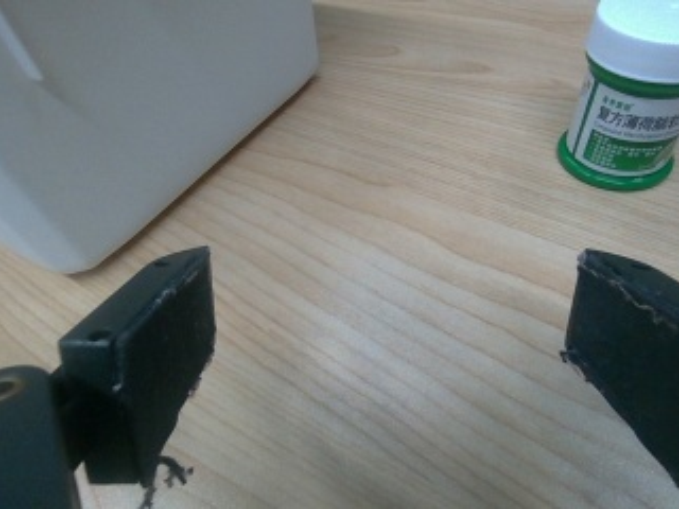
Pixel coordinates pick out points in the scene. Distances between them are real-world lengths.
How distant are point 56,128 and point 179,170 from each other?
0.159ft

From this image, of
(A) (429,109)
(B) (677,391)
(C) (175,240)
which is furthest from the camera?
(A) (429,109)

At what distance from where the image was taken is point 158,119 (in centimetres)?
15.7

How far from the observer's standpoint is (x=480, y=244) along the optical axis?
6.08 inches

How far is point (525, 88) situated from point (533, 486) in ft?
0.562

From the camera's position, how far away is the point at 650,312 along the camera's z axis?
0.071 m

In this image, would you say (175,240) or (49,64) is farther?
(175,240)

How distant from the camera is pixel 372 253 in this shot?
0.158 metres

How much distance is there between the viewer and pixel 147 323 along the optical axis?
0.228 feet

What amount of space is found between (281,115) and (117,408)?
6.96 inches

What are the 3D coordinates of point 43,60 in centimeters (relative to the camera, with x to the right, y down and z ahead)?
(-7.8, -5.1, 12.1)

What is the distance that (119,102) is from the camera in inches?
5.64

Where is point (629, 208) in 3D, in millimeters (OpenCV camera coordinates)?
(100, -16, 157)

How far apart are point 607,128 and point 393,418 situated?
11.6 cm

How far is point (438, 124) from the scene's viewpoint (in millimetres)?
200

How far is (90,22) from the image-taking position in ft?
0.415

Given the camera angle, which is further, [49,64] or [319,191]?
[319,191]

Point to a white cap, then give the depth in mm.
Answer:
[673,39], 124 mm
